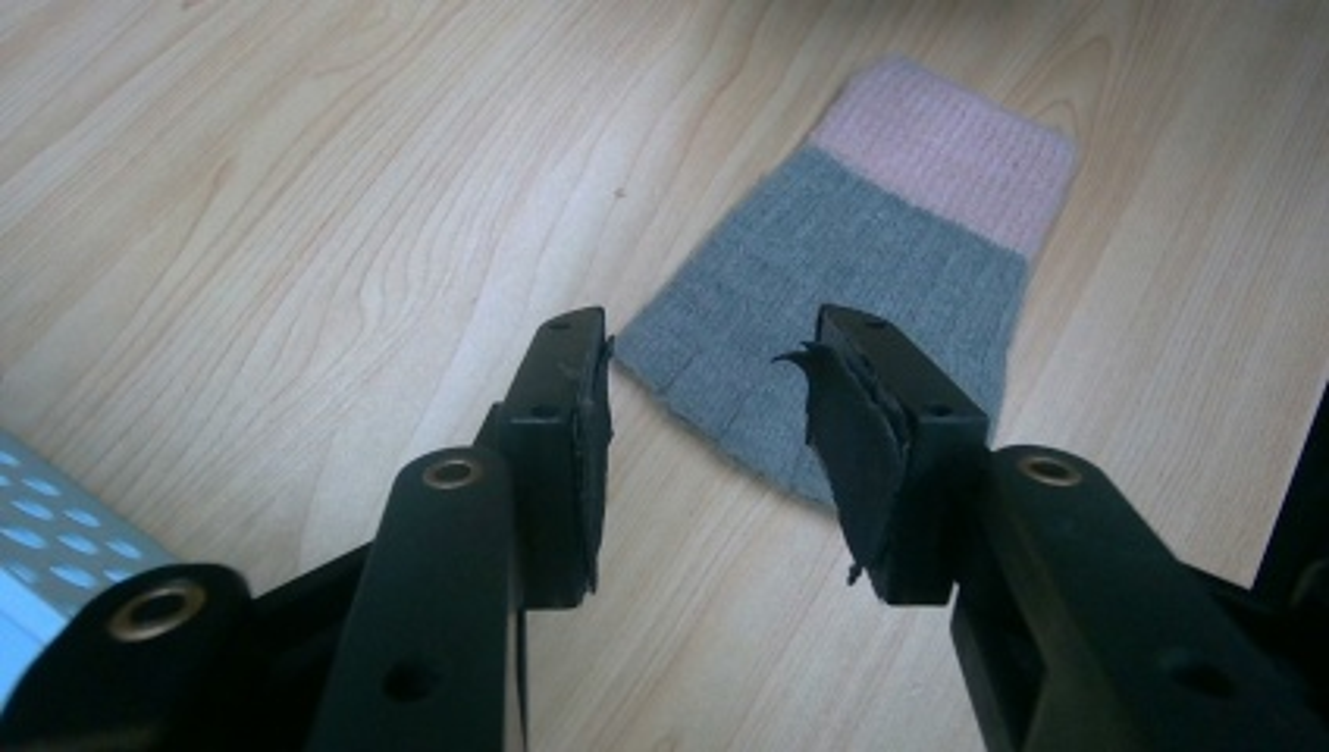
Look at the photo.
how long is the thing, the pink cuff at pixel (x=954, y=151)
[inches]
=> Approximately 3.4 in.
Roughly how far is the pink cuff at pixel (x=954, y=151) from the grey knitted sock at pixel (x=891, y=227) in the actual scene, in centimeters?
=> 4.1 cm
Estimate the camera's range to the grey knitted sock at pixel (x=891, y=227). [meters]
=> 0.232 m.
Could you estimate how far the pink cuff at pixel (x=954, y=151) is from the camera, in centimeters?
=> Maybe 24.3 cm.
